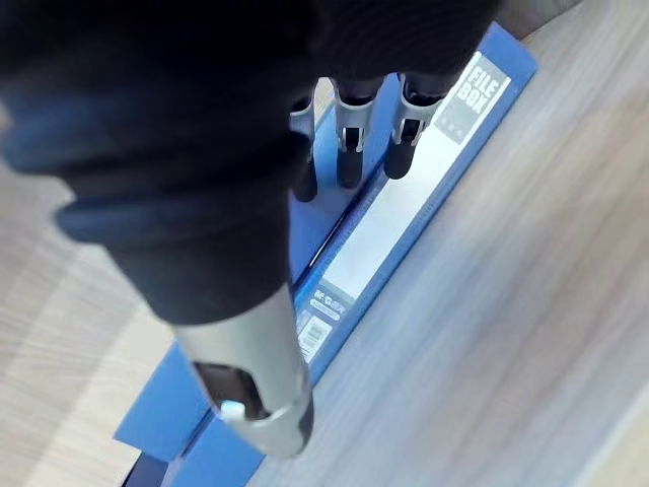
Comparing the point at column 65, row 123 with the point at column 241, row 371, the object at greater depth is the point at column 241, row 371.
The point at column 439, row 80 lies at roughly 0.098 m from the camera.
The camera sees the point at column 606, row 408 at a depth of 0.055 m.
The point at column 346, row 215 is more remote from the camera than the point at column 593, row 283 by 0.098 m.
The point at column 408, row 397 lies at roughly 0.105 m from the camera.
The Euclidean distance from the point at column 65, row 123 to the point at column 439, row 80 measures 0.100 m.
From the point at column 241, row 371 to the point at column 408, row 397 it is 0.067 m.
